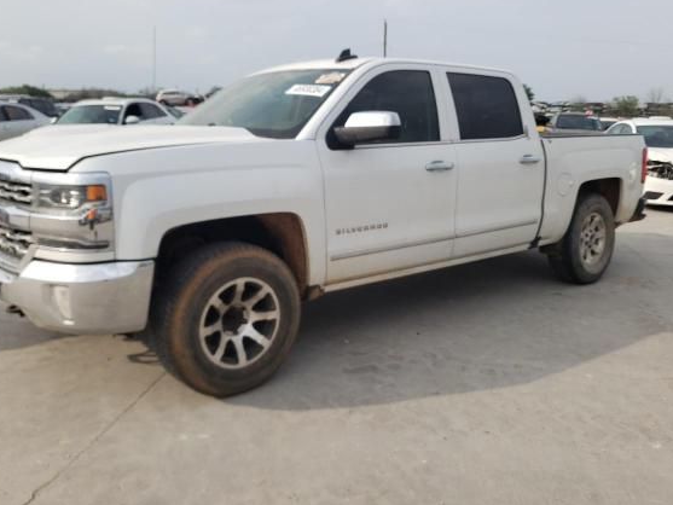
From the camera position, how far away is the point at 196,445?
316 cm

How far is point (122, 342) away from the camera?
442 cm

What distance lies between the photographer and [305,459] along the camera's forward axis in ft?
9.99

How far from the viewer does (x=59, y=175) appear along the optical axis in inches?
123

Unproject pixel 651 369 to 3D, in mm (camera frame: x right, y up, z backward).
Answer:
(1973, -729, -4162)

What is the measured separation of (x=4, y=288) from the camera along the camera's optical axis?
338cm

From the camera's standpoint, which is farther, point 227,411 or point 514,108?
point 514,108

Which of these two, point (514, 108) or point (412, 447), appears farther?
point (514, 108)

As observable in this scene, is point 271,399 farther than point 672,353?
No

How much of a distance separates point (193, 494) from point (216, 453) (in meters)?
0.33

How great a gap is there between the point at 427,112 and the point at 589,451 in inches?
96.8

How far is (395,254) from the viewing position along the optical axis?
432 cm

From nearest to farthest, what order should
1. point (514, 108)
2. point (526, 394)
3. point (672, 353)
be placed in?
point (526, 394) < point (672, 353) < point (514, 108)

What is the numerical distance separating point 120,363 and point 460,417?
210 cm

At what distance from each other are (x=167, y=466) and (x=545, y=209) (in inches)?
147

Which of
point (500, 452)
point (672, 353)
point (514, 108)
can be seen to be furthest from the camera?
point (514, 108)

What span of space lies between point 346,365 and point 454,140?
1769 mm

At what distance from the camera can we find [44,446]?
311 centimetres

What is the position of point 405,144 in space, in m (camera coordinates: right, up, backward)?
(0.46, 0.72, -4.35)

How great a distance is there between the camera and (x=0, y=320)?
480 centimetres

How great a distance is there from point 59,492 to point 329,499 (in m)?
1.13

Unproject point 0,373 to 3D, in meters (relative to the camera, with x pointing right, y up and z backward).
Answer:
(-1.99, -0.72, -3.90)

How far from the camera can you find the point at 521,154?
16.9 feet
